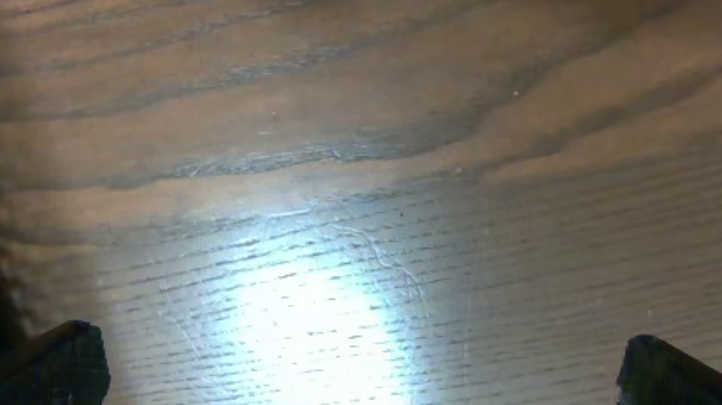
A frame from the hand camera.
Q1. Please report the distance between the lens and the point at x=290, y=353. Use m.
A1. 0.208

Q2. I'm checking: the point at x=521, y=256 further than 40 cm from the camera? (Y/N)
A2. N

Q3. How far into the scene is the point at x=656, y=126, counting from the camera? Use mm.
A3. 174

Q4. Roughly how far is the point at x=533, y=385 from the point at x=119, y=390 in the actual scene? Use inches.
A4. 6.2

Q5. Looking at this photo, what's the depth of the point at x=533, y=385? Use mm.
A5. 206

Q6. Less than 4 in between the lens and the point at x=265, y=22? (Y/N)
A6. N

